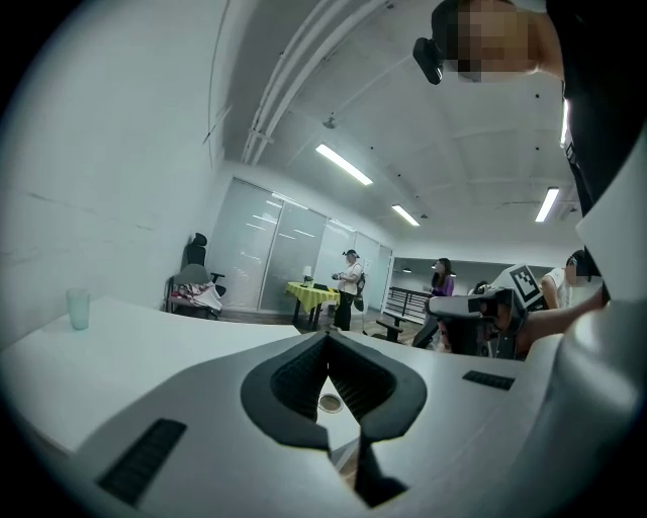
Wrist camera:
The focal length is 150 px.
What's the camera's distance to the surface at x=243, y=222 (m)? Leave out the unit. 2.41
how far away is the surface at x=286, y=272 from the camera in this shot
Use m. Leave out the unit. 2.91
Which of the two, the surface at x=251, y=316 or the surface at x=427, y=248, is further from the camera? surface at x=427, y=248
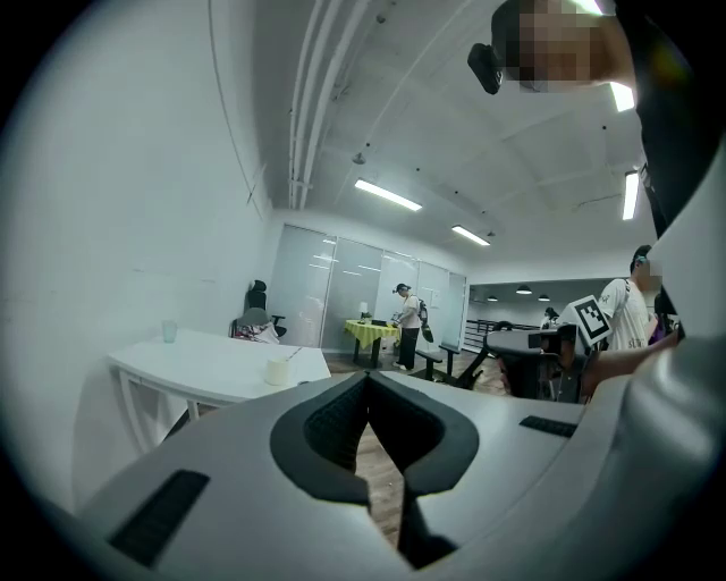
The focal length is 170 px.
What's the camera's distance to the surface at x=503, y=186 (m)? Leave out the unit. 2.45
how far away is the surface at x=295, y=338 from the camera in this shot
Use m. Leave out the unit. 2.92
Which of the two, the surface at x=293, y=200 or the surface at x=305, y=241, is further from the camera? surface at x=305, y=241
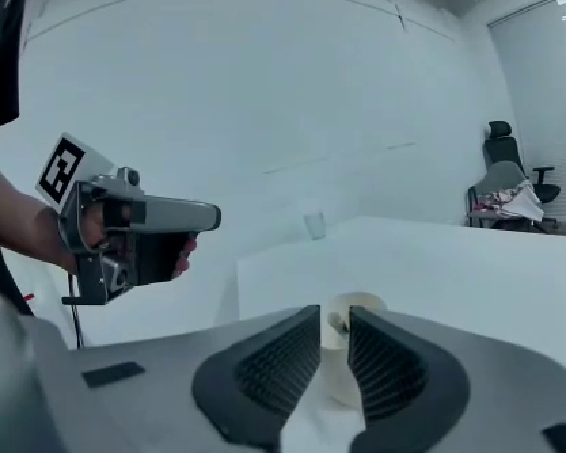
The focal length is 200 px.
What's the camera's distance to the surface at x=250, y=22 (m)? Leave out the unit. 0.74
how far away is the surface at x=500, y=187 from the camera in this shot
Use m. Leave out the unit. 1.03
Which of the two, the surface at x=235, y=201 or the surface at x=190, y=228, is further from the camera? surface at x=235, y=201
